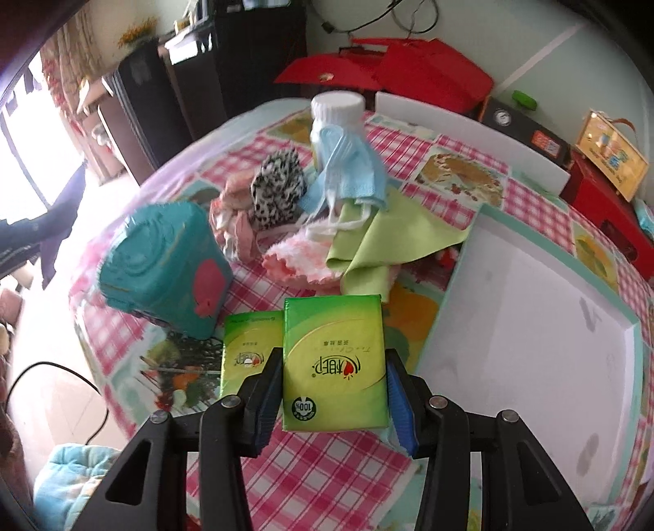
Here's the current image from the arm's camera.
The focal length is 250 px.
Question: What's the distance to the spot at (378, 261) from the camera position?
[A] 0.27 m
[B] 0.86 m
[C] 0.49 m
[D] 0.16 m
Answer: [D] 0.16 m

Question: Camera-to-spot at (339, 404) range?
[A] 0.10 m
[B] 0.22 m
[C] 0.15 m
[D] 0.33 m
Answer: [A] 0.10 m

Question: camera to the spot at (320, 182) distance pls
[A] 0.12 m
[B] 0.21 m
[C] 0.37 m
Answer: [B] 0.21 m

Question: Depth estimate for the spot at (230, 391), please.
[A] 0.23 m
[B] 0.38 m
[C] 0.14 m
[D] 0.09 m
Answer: [C] 0.14 m

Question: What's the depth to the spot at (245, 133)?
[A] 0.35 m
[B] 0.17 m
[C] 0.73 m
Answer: [A] 0.35 m

